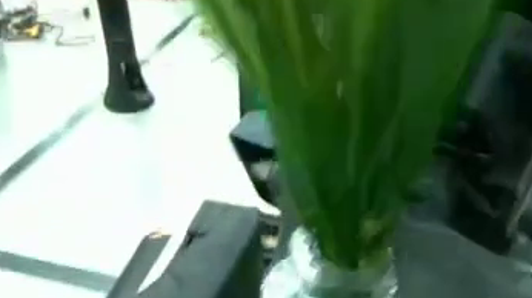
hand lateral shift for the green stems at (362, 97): Right by 0.3 in.
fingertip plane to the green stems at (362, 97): 0.5 in.
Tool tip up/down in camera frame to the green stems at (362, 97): Up.
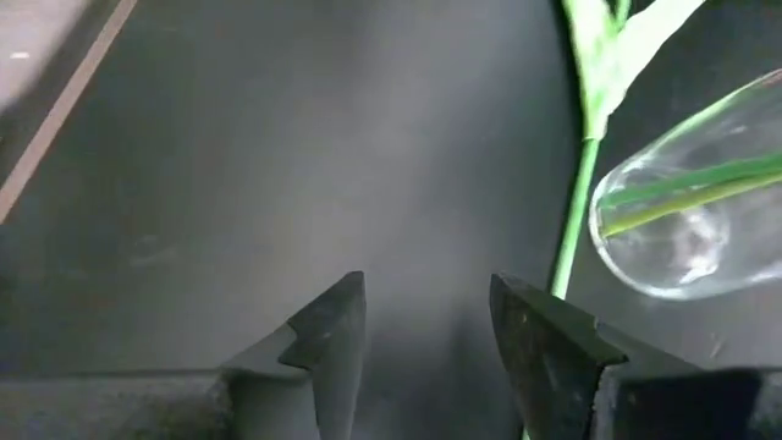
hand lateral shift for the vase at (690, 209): Right by 3.2 in.
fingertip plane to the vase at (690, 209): 0.8 in.
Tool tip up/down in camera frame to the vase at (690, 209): Up.
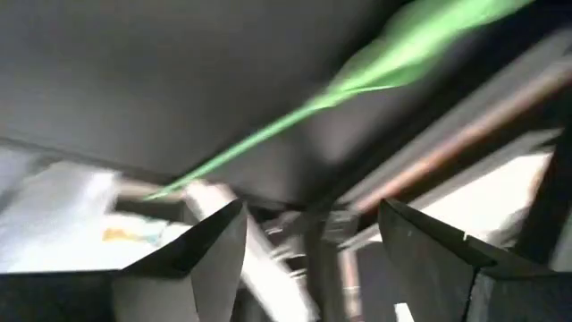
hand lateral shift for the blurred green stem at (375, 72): Right by 1.0 in.
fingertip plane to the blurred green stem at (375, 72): 1.3 in.
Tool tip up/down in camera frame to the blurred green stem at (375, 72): Up.
